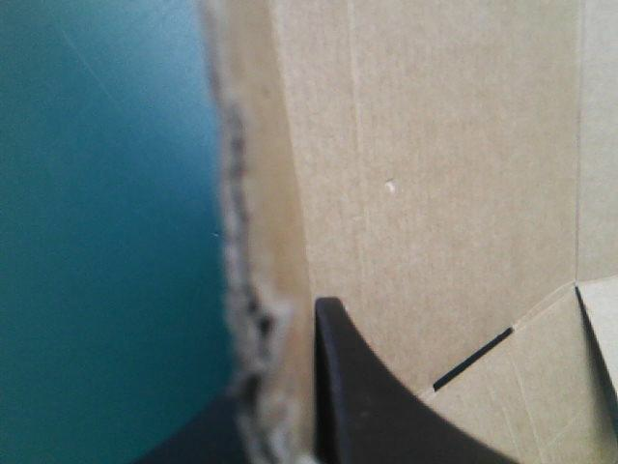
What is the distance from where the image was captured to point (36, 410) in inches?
9.92

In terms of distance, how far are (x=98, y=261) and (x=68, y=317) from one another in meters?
0.03

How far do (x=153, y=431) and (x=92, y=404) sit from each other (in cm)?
3.5

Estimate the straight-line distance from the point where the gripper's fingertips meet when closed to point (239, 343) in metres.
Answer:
0.14

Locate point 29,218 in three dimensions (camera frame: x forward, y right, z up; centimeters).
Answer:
(24.8, -14.2, -0.6)

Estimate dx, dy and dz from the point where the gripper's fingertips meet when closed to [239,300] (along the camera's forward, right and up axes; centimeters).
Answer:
(13.3, -3.6, -1.7)

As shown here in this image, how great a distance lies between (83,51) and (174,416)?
0.20 m

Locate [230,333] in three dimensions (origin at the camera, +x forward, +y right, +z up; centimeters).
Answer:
(25.4, -4.0, -6.7)

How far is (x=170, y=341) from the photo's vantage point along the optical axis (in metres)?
0.25

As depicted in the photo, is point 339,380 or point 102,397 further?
point 102,397

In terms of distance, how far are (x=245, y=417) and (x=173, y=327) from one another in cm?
19.6

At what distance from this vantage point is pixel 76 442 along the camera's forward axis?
0.832 ft

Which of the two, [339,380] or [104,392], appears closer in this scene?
[339,380]

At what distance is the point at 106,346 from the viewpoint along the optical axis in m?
0.25

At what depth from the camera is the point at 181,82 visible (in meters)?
0.25

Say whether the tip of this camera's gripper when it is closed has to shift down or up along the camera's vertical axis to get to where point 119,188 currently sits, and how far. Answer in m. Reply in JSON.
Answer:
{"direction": "up", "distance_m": 0.042}

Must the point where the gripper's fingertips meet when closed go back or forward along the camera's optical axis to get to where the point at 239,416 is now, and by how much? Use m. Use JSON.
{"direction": "back", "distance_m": 0.048}

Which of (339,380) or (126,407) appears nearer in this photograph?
(339,380)

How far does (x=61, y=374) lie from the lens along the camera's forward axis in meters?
0.25

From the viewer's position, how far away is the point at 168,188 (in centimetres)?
25.0

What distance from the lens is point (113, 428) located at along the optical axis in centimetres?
25.4

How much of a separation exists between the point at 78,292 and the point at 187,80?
0.407 feet

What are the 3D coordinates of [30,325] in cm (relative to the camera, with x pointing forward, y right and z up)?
(25.0, -14.3, -6.1)

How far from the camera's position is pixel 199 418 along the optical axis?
2.78 inches

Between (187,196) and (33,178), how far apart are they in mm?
78
